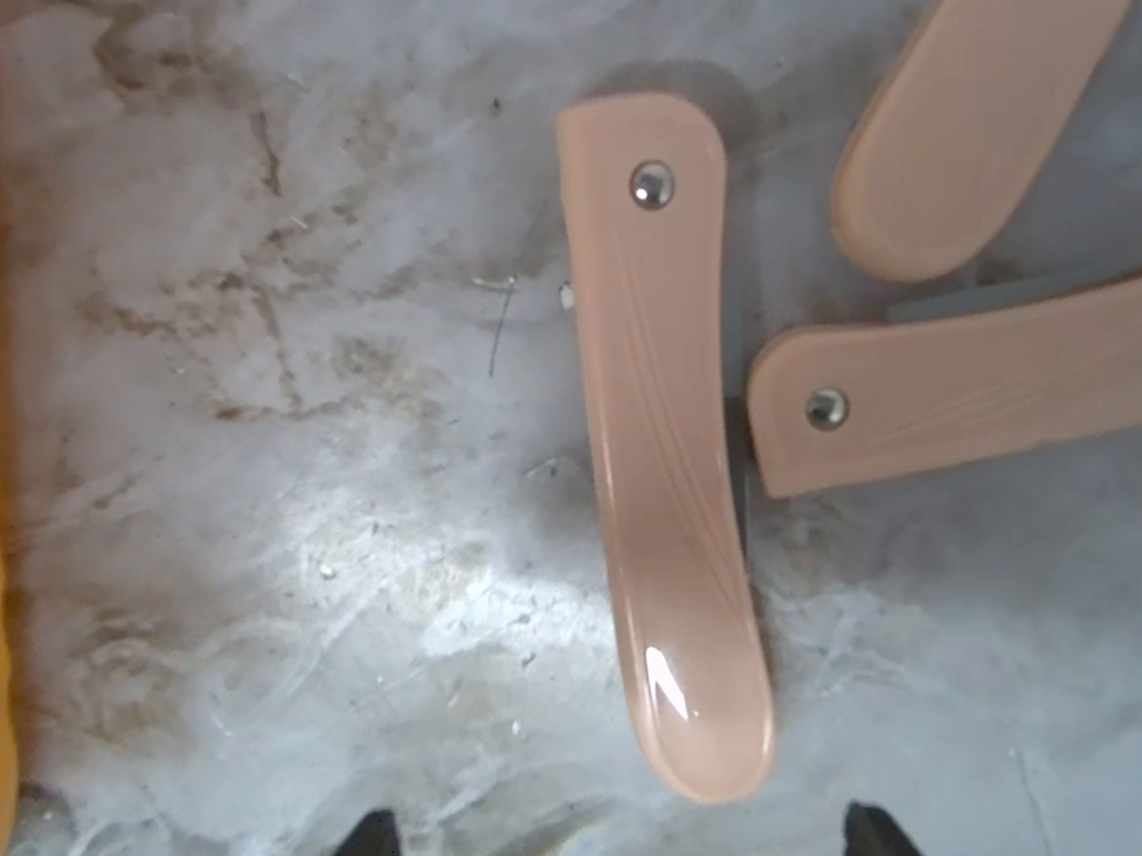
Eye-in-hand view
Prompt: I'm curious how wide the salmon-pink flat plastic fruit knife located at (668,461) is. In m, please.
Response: 0.019

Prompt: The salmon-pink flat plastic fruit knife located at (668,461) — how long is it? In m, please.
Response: 0.099

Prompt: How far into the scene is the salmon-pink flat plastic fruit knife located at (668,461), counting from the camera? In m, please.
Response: 0.111

